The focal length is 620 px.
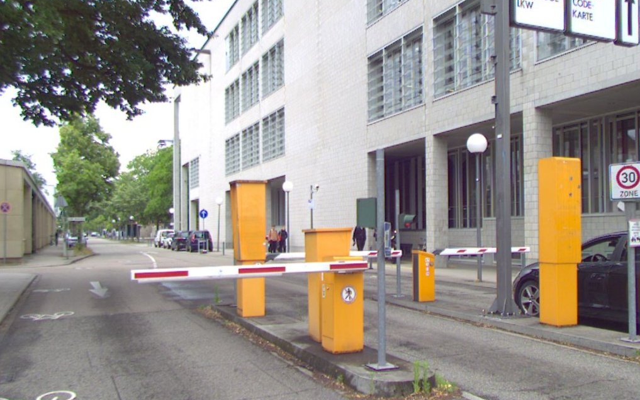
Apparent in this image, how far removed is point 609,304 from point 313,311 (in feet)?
13.6

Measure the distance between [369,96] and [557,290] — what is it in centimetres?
2025

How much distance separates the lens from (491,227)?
78.1 ft

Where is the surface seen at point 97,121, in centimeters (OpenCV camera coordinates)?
(-1691, -575, 4783)

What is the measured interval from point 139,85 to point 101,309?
10.1m

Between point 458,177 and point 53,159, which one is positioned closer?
point 458,177

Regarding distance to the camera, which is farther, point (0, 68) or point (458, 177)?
point (458, 177)

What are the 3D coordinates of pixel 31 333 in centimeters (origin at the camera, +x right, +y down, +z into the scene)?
(-437, 195, 946)

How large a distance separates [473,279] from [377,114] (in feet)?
39.8

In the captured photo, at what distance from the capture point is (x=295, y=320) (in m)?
9.11

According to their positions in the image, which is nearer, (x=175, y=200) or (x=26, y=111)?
(x=26, y=111)

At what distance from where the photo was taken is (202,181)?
61.5 m

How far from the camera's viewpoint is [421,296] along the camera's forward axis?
11442 mm

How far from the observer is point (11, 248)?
3158 cm

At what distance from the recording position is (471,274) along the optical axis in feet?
62.7

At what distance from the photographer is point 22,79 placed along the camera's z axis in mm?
21011

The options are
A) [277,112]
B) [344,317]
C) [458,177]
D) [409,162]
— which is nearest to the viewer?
[344,317]

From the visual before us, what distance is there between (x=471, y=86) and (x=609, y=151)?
474 centimetres

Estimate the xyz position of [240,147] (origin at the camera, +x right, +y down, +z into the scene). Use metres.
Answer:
(-6.10, -3.85, 48.23)

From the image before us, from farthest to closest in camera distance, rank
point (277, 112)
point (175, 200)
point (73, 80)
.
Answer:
1. point (175, 200)
2. point (277, 112)
3. point (73, 80)

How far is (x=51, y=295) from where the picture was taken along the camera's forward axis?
14760 mm

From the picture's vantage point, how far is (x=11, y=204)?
1248 inches

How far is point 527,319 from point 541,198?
5.43 feet
